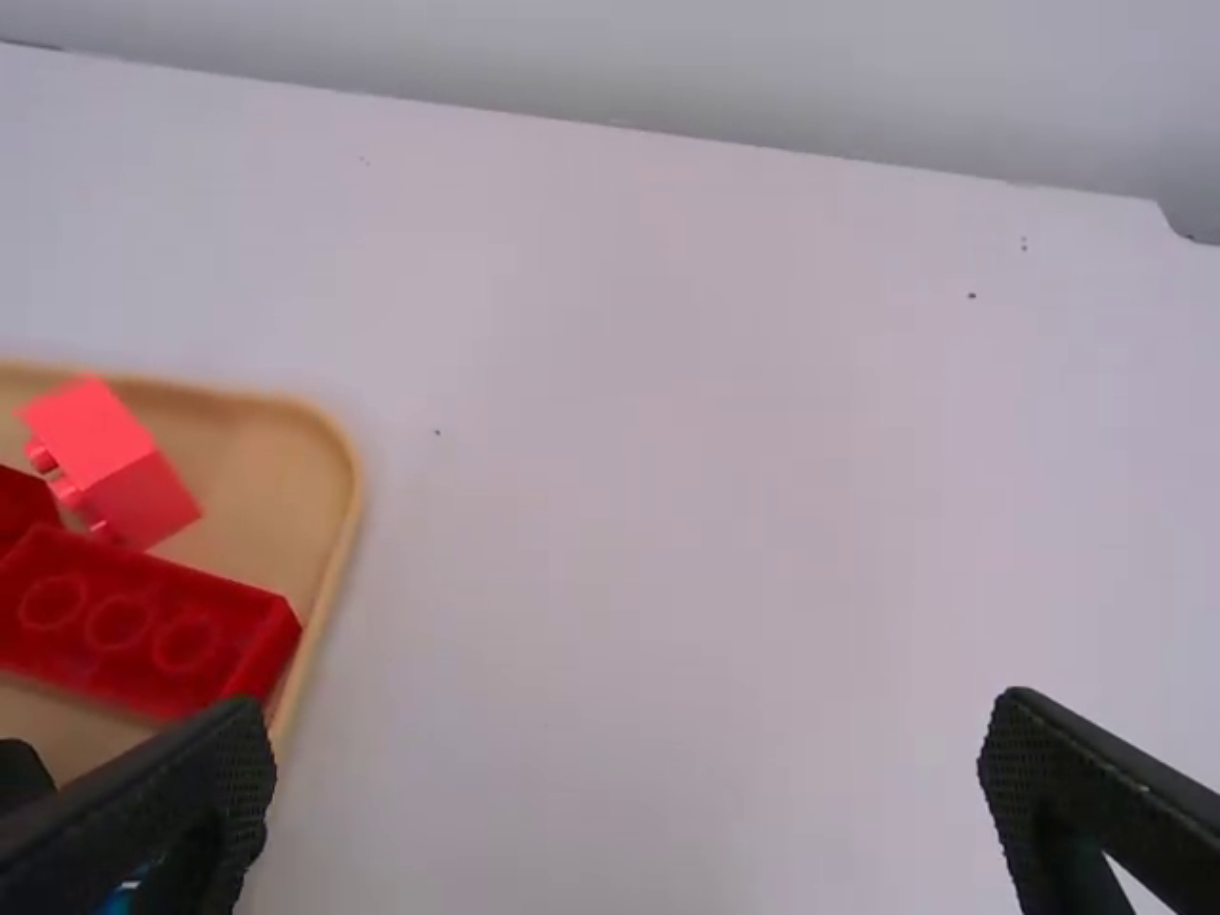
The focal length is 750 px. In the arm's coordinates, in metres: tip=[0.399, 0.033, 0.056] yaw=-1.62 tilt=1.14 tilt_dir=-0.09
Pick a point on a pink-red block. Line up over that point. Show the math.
Pink-red block: pixel (121, 467)
Spot straight below the gripper: (596, 876)
Gap right in the image ≈ -0.119 m
Gap up in the image ≈ 0.080 m
Image right, in the arm's axes = (cos(yaw), sin(yaw)) = (cos(-1.62), sin(-1.62)) = (-0.049, -0.999)
Image up, in the arm's axes = (-sin(yaw), cos(yaw)) = (0.999, -0.049)
Move = gap right × image right + gap up × image up = -0.119 × (-0.049, -0.999) + 0.080 × (0.999, -0.049) = (0.086, 0.115) m
Goal = tip + move = (0.399, 0.033) + (0.086, 0.115) = (0.485, 0.148) m
Length of the move = √(0.086² + 0.115²) = 0.144 m
Lined up to begin with (within 0.02 m)? 0.144 ≥ 0.02, so no
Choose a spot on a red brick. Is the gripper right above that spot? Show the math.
Red brick: pixel (143, 612)
Spot straight below the gripper: (596, 876)
Gap right in the image ≈ -0.104 m
Gap up in the image ≈ 0.046 m
Image right, in the arm's axes = (cos(yaw), sin(yaw)) = (cos(-1.62), sin(-1.62)) = (-0.049, -0.999)
Image up, in the arm's axes = (-sin(yaw), cos(yaw)) = (0.999, -0.049)
Move = gap right × image right + gap up × image up = -0.104 × (-0.049, -0.999) + 0.046 × (0.999, -0.049) = (0.051, 0.102) m
Goal = tip + move = (0.399, 0.033) + (0.051, 0.102) = (0.450, 0.135) m
Length of the move = √(0.051² + 0.102²) = 0.114 m
Lined up (within 0.02 m)? 0.114 ≥ 0.02, so no
